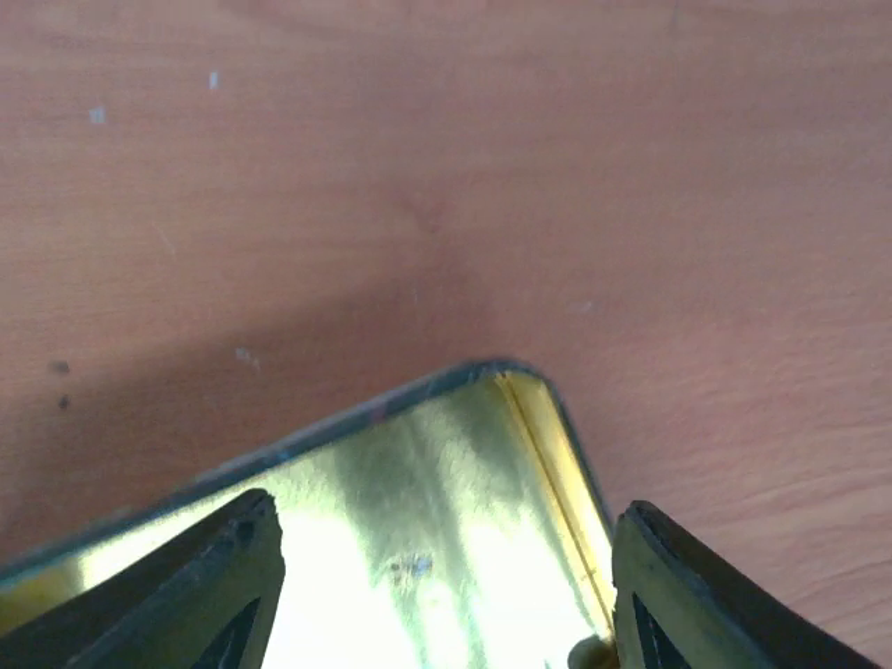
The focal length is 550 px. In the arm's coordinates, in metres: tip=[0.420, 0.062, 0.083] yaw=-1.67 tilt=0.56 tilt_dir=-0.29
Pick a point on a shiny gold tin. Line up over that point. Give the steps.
Shiny gold tin: at (443, 521)
Going straight down, the gripper lands at: (428, 455)
Error right in the image ≈ 0.005 m
Error up in the image ≈ -0.020 m
Image right, in the arm's axes = (cos(yaw), sin(yaw)) = (cos(-1.67), sin(-1.67)) = (-0.099, -0.995)
Image up, in the arm's axes = (-sin(yaw), cos(yaw)) = (0.995, -0.099)
Move = error right × image right + error up × image up = 0.005 × (-0.099, -0.995) + (-0.020) × (0.995, -0.099) = (-0.020, -0.003) m
New position = tip + move = (0.420, 0.062) + (-0.020, -0.003) = (0.400, 0.059) m
Distance to move = √((-0.020)² + (-0.003)²) = 0.02022 m
Lined up already (within 0.02 m)? 0.02022 ≥ 0.02, so no
